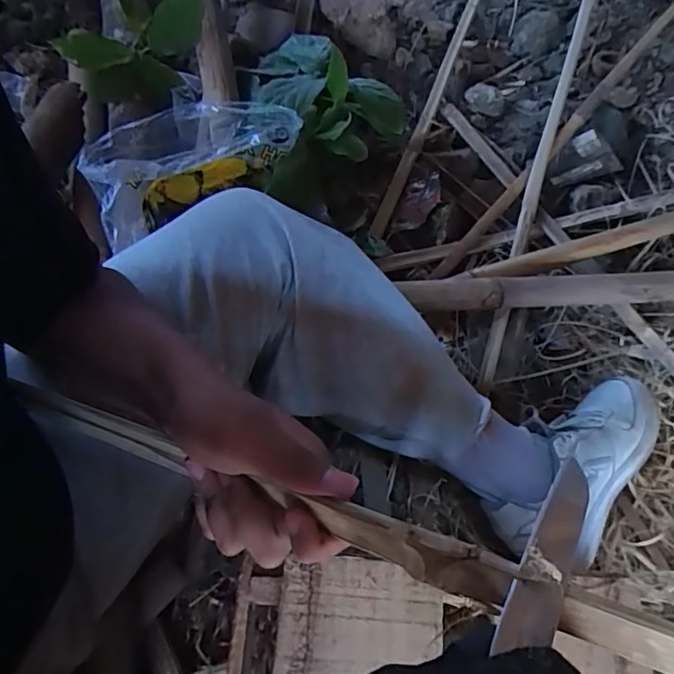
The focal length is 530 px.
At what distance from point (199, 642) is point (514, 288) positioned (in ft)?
1.892

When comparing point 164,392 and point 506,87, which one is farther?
point 506,87

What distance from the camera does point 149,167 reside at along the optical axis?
0.641 m

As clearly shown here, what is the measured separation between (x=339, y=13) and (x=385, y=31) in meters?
0.089

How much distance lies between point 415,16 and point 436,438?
867 millimetres

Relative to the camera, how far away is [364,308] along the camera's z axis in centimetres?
58.1

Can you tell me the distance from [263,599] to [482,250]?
0.664 m

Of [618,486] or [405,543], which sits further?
[618,486]

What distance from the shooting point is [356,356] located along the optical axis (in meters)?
0.574

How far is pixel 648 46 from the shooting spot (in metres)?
1.002

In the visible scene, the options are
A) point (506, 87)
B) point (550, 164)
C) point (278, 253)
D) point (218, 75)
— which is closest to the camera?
point (278, 253)

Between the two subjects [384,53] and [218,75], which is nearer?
[218,75]

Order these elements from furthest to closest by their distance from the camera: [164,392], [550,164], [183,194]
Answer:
1. [550,164]
2. [183,194]
3. [164,392]

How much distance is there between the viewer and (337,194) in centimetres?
85.1

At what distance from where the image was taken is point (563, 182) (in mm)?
905

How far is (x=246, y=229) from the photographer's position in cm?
54.5

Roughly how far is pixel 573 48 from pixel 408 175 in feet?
1.521

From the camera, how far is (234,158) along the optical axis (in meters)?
0.712

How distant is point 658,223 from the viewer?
775 millimetres

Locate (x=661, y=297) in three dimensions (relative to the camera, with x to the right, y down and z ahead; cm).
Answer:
(45.8, -5.6, 75.1)

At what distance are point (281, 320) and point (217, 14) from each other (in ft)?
1.861

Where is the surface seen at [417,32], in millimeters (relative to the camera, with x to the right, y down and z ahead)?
(155, -586, 1024)

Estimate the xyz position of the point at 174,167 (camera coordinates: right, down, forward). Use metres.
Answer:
(-0.200, -0.208, 0.653)
